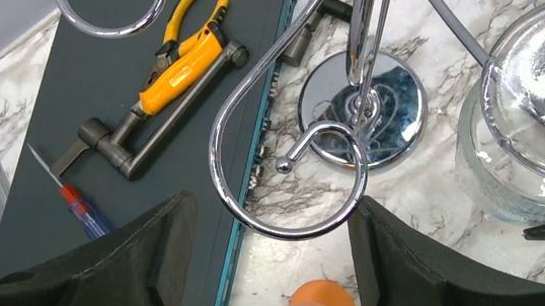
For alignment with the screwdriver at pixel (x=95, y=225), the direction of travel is left.
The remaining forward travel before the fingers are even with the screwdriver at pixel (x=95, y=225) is 138 millimeters.
